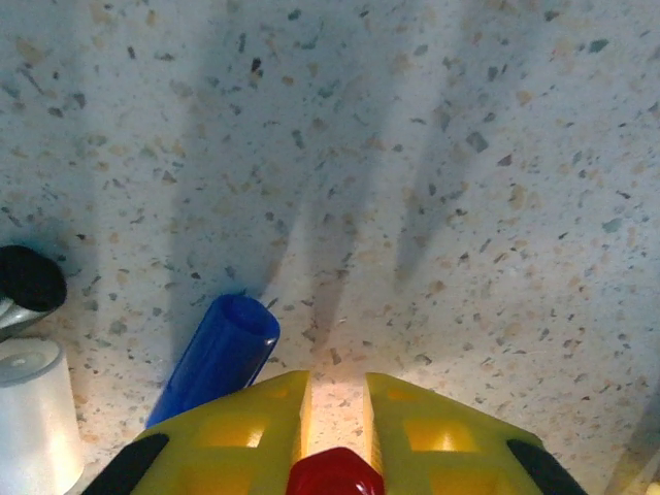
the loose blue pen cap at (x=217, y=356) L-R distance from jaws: 2.3 cm left
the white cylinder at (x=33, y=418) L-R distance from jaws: 5.7 cm left
